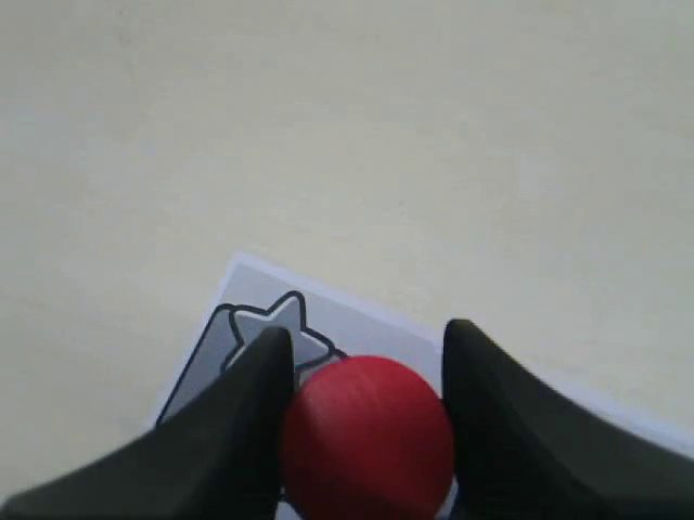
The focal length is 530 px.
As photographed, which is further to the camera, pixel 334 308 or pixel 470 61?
pixel 470 61

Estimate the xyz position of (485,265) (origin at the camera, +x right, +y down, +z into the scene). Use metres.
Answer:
(0.047, 0.009, 0.183)

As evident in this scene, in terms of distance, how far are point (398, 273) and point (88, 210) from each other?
0.419 ft

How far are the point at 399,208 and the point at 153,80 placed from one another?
125mm

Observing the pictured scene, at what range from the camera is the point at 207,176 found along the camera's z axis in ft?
0.70

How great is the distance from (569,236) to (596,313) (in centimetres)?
2.7

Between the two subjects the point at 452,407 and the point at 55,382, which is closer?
the point at 452,407

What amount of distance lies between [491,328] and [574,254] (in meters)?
0.04

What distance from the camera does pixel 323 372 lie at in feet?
0.35

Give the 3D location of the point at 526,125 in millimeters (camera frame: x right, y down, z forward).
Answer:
(67, -42, 199)

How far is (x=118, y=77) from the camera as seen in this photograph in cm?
23.9

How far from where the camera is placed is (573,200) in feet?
0.61

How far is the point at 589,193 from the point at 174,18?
193 mm

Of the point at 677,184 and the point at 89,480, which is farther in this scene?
the point at 677,184

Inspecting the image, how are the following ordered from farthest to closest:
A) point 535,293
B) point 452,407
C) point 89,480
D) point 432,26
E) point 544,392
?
point 432,26 > point 535,293 > point 452,407 > point 544,392 > point 89,480

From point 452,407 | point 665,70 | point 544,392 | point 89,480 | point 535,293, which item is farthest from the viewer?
point 665,70

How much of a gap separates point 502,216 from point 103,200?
0.511 feet

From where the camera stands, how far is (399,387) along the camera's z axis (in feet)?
0.34

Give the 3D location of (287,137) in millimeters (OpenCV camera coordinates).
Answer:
(-23, -41, 214)

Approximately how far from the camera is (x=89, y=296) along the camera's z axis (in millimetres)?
203

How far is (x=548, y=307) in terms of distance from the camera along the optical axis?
0.17 metres

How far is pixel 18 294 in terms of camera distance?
0.21 metres

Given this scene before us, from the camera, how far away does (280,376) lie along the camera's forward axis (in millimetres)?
104
